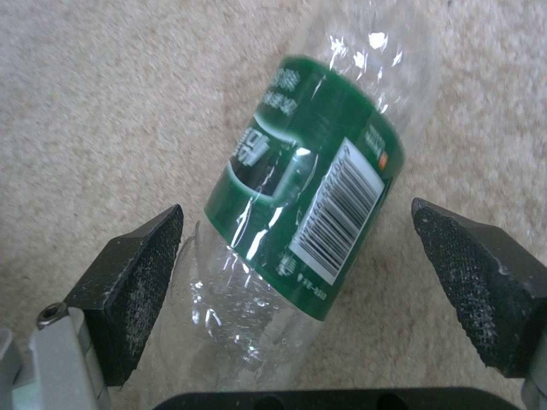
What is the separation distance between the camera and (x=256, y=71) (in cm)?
16.0

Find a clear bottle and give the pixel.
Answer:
[307,210]

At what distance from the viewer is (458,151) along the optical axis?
0.14m

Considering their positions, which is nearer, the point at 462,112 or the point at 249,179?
the point at 249,179

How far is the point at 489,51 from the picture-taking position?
14.6cm

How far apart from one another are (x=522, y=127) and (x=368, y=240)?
90 mm

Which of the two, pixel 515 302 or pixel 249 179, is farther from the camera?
pixel 249 179

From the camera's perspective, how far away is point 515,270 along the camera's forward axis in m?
0.07

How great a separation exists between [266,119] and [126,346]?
7.6 centimetres

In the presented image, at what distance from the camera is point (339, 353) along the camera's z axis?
135 millimetres

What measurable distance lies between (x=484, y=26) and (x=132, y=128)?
0.20 meters

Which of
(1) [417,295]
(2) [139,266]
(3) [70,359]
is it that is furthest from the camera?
(1) [417,295]

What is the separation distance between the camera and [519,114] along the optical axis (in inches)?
5.55

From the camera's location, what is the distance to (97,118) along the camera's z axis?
0.546 feet

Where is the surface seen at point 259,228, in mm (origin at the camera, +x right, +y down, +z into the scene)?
(-5, 6, 101)

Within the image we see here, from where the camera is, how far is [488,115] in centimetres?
14.3

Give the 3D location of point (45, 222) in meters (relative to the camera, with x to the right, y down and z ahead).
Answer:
(-0.134, 0.007, 0.160)
